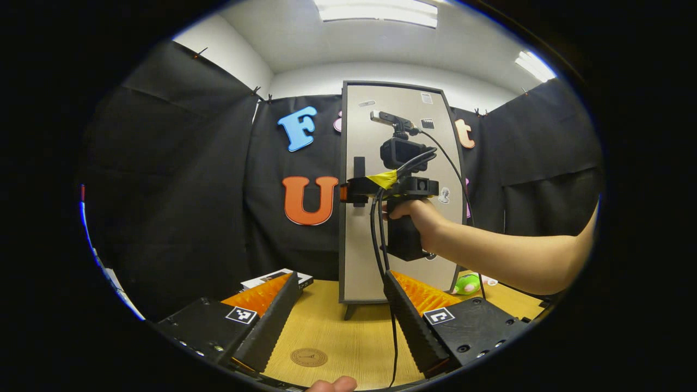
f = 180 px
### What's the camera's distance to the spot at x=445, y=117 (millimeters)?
449 millimeters

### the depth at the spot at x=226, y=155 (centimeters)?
72.2 centimeters

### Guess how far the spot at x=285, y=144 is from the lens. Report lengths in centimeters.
94.8 centimeters

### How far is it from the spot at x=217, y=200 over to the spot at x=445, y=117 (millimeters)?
1025 millimeters

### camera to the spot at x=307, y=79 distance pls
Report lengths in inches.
50.6 inches

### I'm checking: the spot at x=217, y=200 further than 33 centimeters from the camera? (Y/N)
Y

